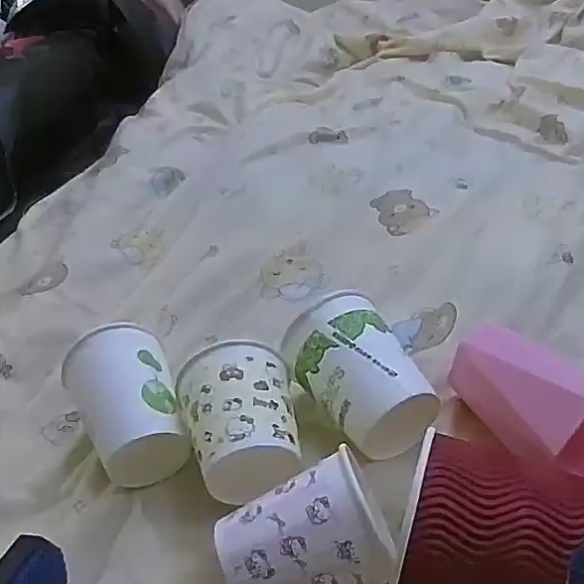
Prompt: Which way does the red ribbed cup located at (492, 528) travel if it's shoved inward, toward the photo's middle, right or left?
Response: left

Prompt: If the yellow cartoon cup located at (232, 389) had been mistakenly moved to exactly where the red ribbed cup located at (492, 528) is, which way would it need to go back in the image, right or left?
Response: left

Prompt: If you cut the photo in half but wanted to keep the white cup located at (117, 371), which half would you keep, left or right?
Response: left

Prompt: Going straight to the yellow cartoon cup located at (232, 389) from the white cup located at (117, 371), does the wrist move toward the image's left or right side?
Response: right

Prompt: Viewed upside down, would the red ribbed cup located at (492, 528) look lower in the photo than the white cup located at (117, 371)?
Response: no

